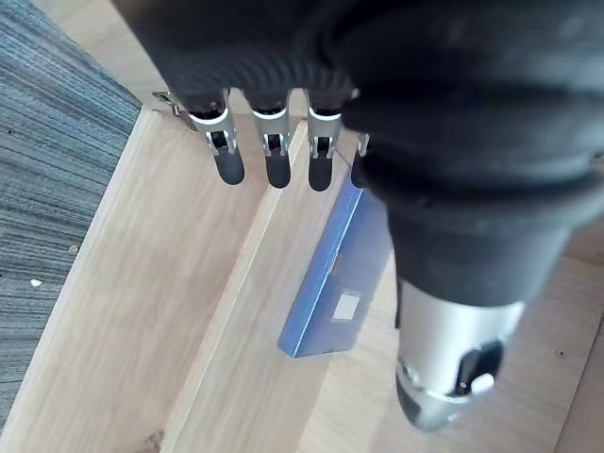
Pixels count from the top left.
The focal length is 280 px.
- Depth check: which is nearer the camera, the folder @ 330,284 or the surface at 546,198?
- the surface at 546,198
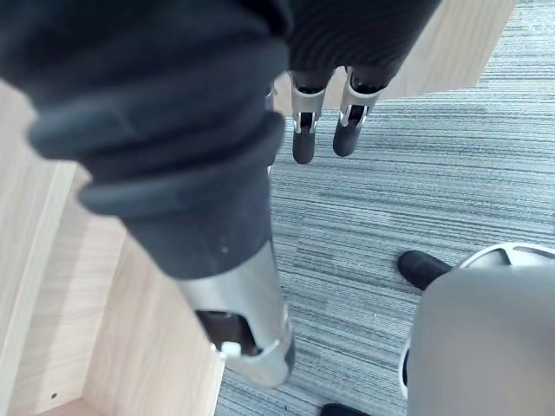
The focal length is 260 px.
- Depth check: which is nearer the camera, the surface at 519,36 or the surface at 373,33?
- the surface at 373,33
